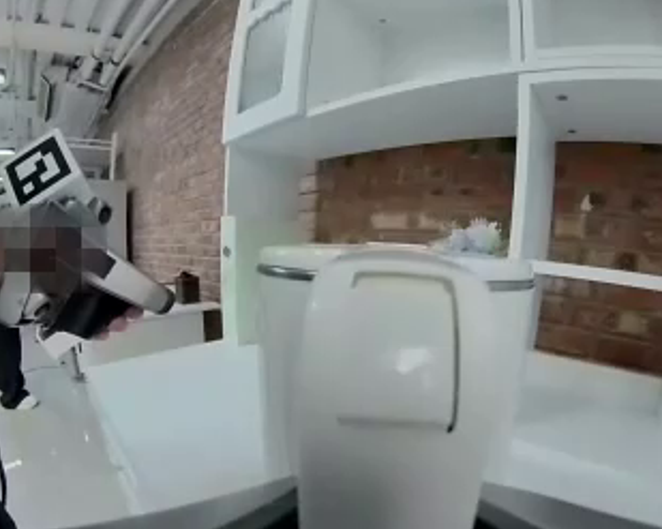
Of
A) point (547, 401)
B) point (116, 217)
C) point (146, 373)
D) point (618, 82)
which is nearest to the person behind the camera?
point (618, 82)

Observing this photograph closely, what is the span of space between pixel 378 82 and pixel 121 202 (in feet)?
8.44

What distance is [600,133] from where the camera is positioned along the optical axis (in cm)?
42.8

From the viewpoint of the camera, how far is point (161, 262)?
6.870 ft

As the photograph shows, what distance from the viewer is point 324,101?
26.38 inches

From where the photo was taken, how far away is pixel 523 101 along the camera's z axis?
1.183 feet

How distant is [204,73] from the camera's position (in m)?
1.67

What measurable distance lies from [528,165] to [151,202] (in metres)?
2.43

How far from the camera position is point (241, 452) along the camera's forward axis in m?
0.37

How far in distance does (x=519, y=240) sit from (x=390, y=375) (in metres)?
0.38

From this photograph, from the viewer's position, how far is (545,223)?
49.0cm

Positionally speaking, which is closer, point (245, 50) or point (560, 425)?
point (560, 425)

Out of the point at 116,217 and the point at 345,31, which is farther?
the point at 116,217

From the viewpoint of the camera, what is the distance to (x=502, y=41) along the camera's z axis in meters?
0.59

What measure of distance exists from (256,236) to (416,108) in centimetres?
49.0

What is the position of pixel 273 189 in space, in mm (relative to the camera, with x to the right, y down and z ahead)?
(-167, -217, 946)

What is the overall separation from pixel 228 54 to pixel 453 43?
1257mm

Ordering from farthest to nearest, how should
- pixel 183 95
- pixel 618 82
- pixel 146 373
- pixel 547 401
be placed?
pixel 183 95 → pixel 146 373 → pixel 547 401 → pixel 618 82

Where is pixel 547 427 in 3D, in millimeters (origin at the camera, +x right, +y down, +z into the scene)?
(329, 242, 384)

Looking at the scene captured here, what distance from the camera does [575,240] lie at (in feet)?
1.82

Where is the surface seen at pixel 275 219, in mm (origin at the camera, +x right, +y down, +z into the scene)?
(-163, -132, 960)

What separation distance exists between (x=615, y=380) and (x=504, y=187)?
1.519ft
